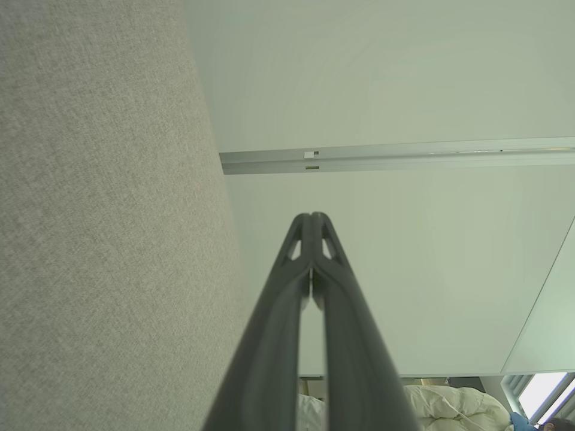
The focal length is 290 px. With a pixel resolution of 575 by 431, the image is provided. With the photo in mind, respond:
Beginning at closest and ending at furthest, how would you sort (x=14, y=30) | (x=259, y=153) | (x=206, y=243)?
1. (x=14, y=30)
2. (x=206, y=243)
3. (x=259, y=153)

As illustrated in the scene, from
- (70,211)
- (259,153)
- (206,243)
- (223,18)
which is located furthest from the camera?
(259,153)

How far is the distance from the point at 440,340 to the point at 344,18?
1.04m

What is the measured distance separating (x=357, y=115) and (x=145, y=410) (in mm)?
618

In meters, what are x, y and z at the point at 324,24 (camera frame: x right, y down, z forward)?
(0.074, -0.378, 0.553)

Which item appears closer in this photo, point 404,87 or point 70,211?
point 70,211

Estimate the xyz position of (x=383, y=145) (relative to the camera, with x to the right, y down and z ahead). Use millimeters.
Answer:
(228, -165, 667)

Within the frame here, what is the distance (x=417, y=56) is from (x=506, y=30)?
0.549 ft

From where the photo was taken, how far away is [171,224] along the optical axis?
0.902 ft

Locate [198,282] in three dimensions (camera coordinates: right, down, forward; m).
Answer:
(-0.096, 0.073, 0.327)

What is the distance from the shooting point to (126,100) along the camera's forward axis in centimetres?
21.5

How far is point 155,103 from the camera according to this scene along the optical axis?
252 millimetres

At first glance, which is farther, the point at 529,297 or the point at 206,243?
the point at 529,297

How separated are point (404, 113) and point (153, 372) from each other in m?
0.64

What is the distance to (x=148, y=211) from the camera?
0.789ft

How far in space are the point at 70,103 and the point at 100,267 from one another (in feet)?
0.34

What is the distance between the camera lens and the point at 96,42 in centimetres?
18.7

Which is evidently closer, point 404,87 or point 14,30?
point 14,30

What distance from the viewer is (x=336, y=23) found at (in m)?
0.55

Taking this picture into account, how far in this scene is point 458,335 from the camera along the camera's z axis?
98.3 centimetres

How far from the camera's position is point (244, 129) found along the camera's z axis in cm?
69.9

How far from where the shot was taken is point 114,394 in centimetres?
20.3

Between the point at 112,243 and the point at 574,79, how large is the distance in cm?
83.3
